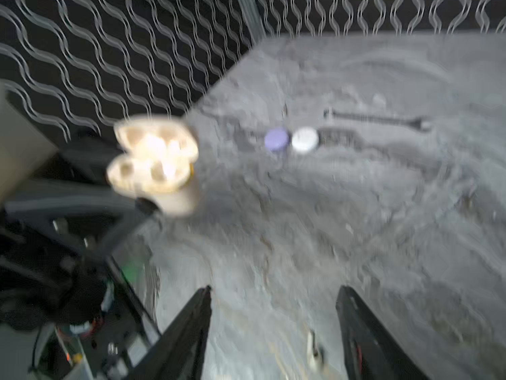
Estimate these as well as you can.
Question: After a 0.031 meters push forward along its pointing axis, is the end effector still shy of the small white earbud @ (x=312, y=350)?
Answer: yes

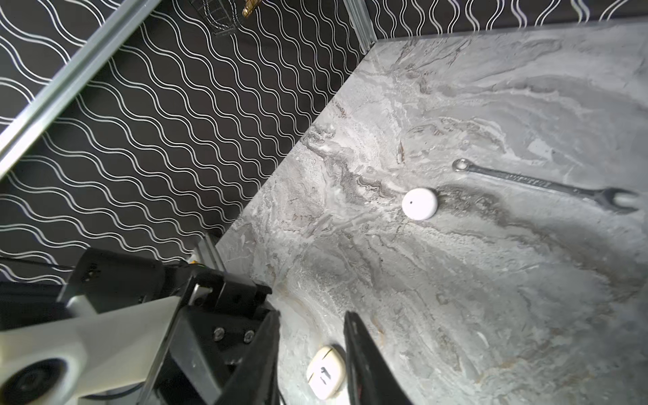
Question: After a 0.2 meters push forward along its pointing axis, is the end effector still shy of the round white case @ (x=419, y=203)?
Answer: yes

